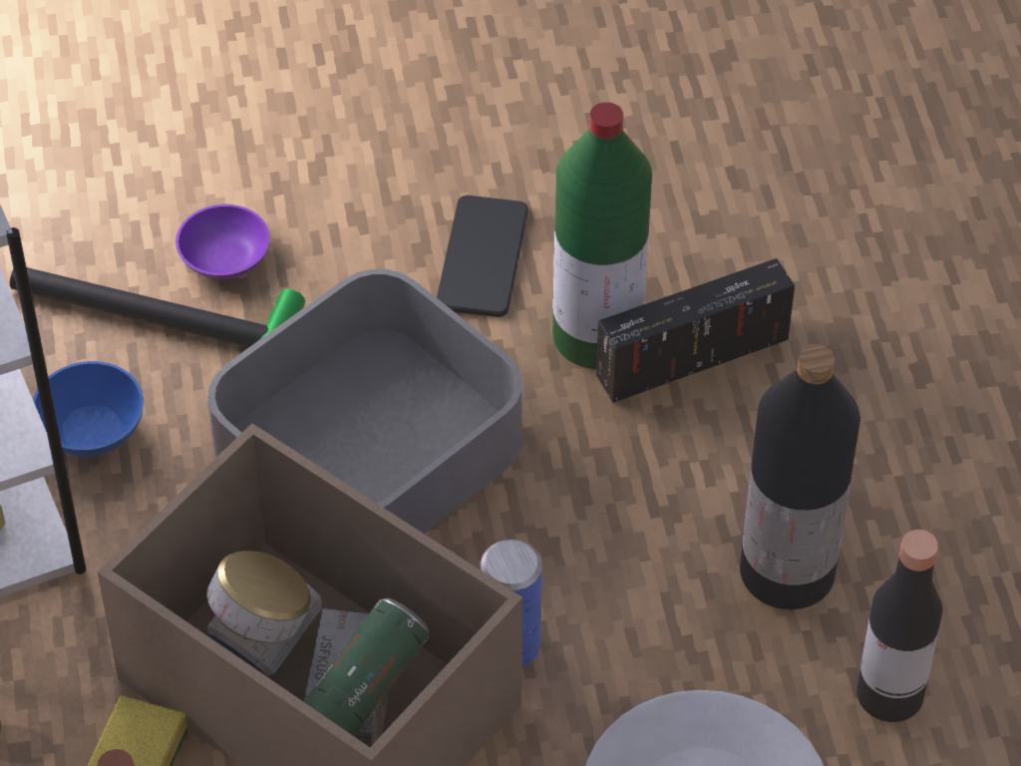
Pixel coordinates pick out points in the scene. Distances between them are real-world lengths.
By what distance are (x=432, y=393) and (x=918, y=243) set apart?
0.52 metres

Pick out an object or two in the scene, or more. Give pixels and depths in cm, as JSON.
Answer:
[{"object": "bottle", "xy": [598, 232], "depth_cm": 265.6}]

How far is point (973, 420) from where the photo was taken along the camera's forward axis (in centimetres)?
277.6

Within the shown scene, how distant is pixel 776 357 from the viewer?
2.82 metres

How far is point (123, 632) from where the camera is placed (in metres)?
2.51

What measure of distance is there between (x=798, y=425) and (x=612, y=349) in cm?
32.3

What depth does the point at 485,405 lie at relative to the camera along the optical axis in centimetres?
278.2

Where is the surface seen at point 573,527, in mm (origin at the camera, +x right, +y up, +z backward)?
(59, -134, -2698)

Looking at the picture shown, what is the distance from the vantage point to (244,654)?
8.283ft

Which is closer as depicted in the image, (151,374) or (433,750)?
(433,750)

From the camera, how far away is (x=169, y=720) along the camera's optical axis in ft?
8.32

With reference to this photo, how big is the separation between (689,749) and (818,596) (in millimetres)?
199

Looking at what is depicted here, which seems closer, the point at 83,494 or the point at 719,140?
the point at 83,494

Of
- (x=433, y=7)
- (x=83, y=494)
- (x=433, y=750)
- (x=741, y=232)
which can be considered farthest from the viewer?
(x=433, y=7)

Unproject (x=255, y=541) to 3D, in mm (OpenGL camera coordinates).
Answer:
(-233, -145, -2663)

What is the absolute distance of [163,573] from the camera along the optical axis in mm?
2542

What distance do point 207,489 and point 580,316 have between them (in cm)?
42.8

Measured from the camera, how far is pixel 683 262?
2.90 metres
